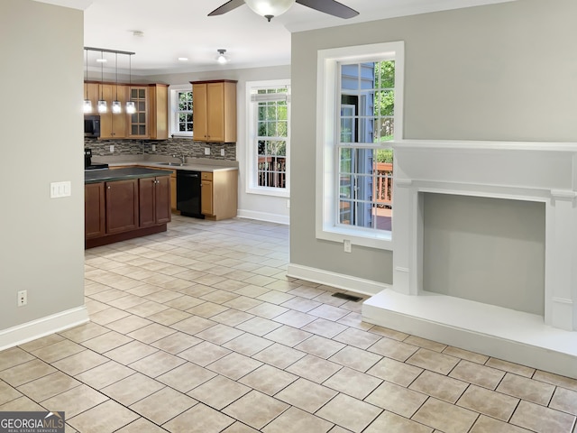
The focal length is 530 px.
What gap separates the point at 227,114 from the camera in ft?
28.5

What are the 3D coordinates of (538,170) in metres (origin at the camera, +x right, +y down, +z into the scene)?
(1.67, -0.30, 3.50)

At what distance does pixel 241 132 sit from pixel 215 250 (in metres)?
2.88

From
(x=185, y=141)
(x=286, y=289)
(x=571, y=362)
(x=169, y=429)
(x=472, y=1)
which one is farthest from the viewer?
(x=185, y=141)

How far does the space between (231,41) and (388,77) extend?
2.40m

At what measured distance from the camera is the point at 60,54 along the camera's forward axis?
379 cm

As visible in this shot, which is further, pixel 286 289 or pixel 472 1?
pixel 286 289

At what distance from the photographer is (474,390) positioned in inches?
123

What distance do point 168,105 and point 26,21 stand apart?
6.28 meters

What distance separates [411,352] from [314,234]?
1.84 m

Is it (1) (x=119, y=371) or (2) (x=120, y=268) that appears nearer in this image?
(1) (x=119, y=371)

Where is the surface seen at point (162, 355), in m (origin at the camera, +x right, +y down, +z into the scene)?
(-0.85, 0.95, 3.57)

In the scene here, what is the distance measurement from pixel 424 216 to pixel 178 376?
91.9 inches

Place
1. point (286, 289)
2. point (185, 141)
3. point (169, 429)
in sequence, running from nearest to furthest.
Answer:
point (169, 429), point (286, 289), point (185, 141)

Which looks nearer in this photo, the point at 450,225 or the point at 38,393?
the point at 38,393

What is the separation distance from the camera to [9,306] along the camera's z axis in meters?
3.68

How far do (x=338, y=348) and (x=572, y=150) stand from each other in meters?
2.00

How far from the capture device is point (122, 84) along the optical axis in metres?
9.51

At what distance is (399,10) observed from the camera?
4.32 m

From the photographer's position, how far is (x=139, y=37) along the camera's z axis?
6.10m

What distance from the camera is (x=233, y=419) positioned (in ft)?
9.12

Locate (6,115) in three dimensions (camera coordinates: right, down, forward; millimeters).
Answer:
(-1891, -675, 3525)

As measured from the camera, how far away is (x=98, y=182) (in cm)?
655
